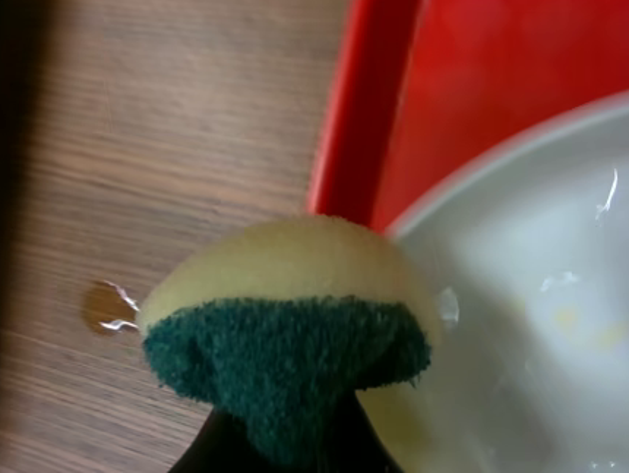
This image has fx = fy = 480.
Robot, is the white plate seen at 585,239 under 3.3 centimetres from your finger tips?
no
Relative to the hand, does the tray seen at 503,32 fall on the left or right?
right
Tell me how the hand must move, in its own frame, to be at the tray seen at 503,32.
right: 5.1 centimetres, up: 6.1 centimetres and forward: 4.9 centimetres
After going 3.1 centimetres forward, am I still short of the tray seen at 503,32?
yes
